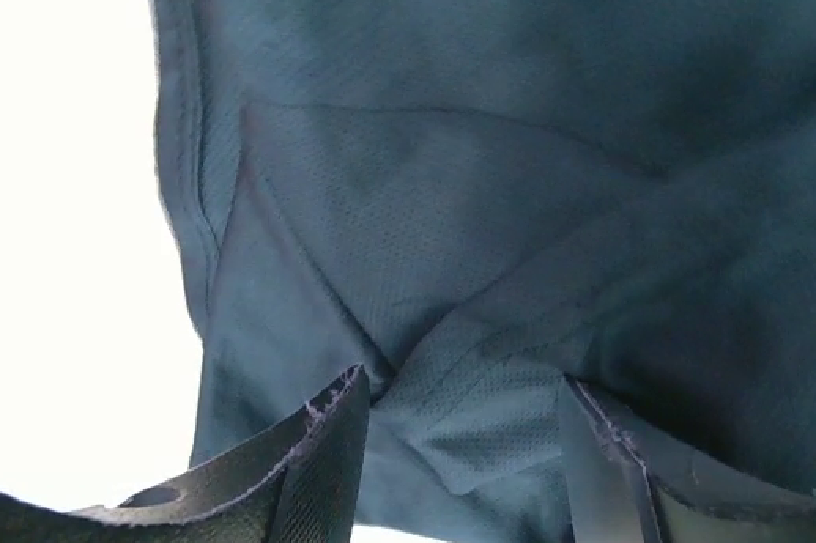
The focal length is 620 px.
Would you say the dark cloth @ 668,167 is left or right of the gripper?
right

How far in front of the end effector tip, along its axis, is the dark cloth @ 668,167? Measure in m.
0.017

